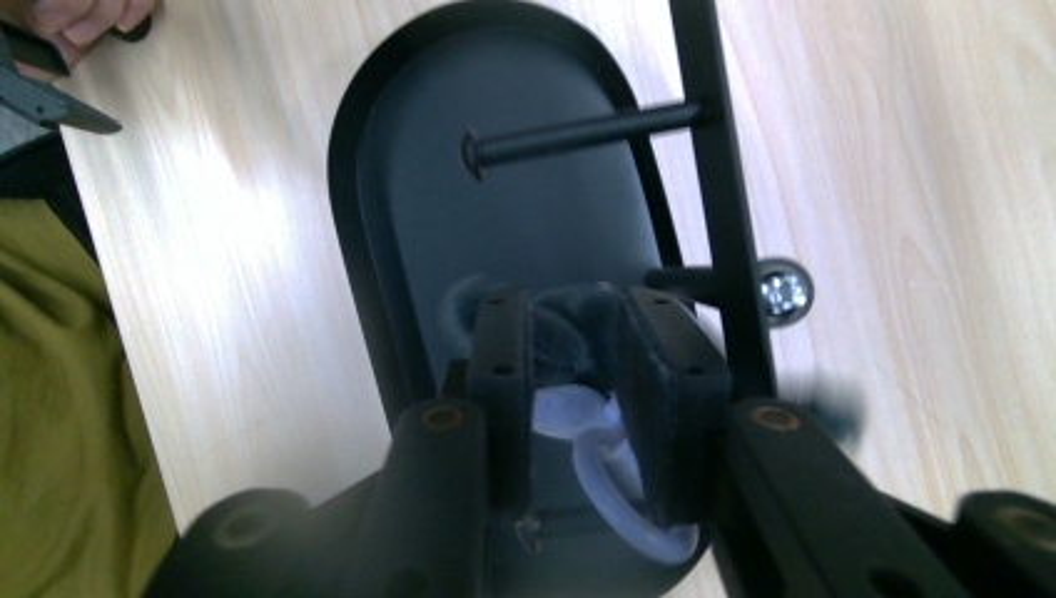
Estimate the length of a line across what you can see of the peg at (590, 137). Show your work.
Real size ≈ 4.2 cm
Endpoints: (461, 156), (705, 121)
Size in the image = √((705 - 461)² + (156 - 121)²) = 246 px
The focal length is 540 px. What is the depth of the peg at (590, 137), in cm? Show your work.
Distance = focal length · real size / size in the image = 540 · 4.2 / 246 = 9.2 cm
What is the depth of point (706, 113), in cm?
9.1
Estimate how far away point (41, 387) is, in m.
0.361
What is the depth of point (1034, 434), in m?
0.256
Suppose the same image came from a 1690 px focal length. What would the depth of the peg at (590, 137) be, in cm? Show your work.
Distance = focal length · real size / size in the image = 1690 · 4.2 / 246 = 28.9 cm
